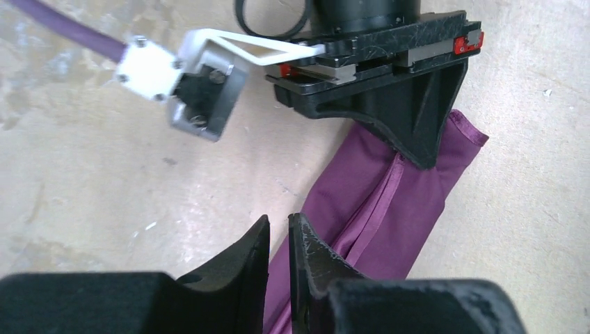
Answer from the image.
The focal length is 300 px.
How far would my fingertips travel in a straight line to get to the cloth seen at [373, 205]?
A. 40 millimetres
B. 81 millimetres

B

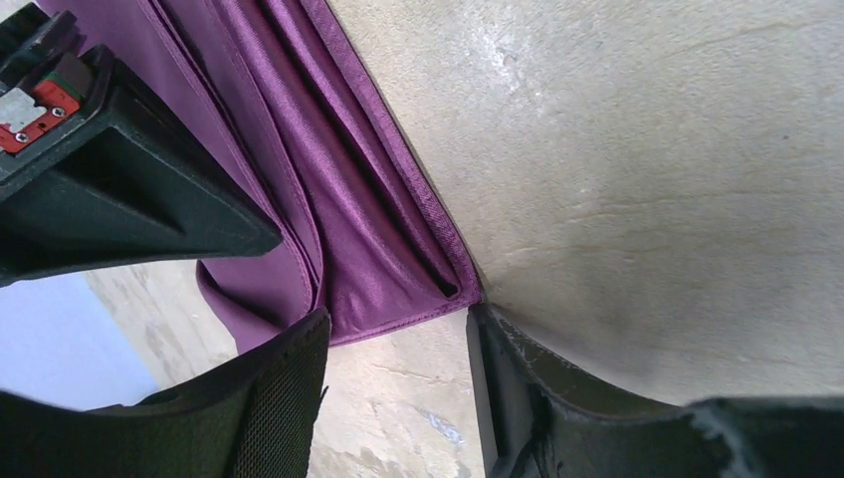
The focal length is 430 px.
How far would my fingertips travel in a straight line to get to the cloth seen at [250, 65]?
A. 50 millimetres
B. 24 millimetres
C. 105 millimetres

C

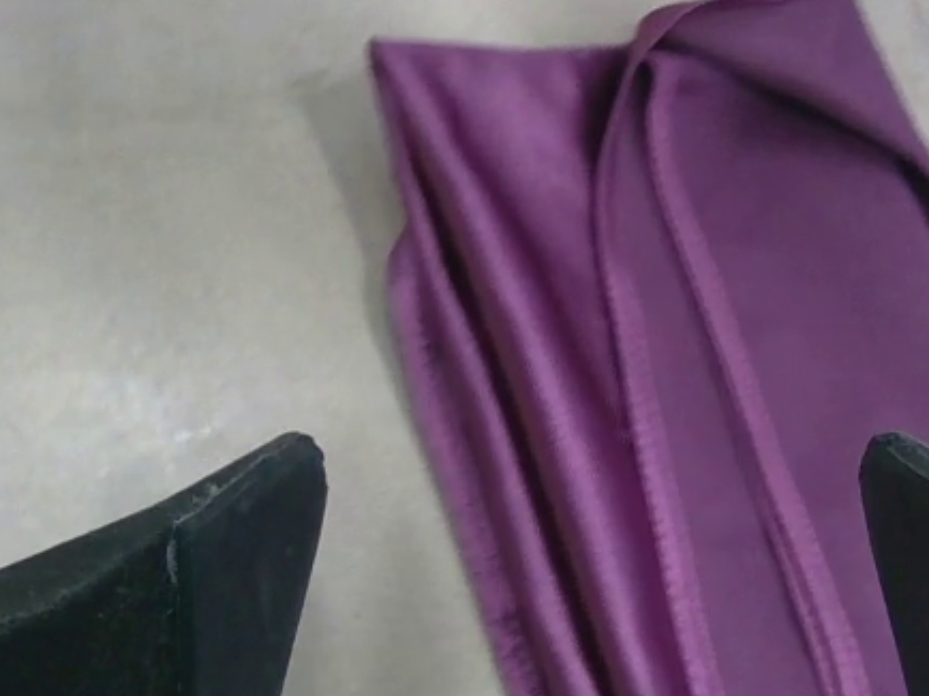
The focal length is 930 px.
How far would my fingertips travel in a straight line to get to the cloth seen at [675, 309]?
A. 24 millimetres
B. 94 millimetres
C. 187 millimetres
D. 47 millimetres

B

